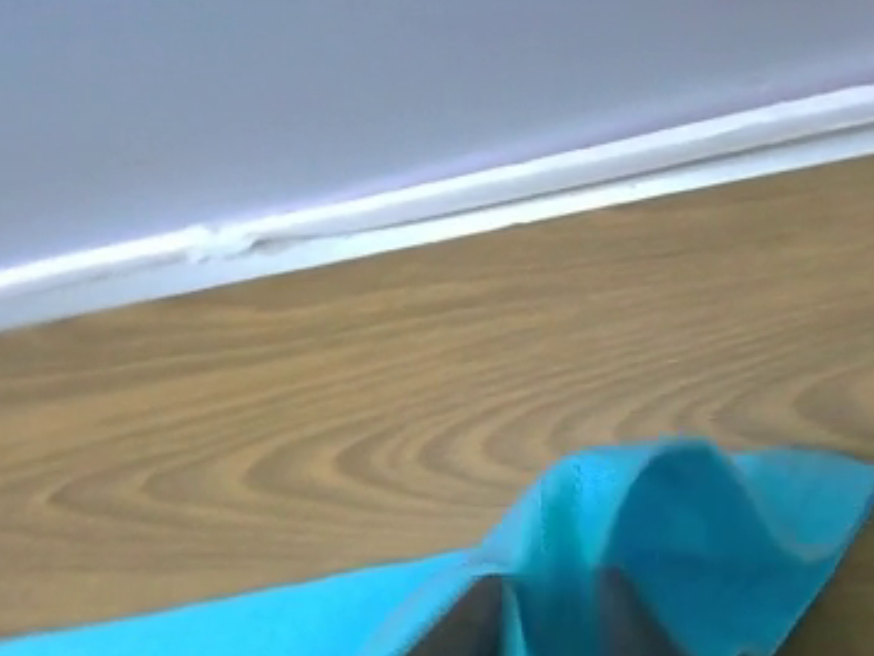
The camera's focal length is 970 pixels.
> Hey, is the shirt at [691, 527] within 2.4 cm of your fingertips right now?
no
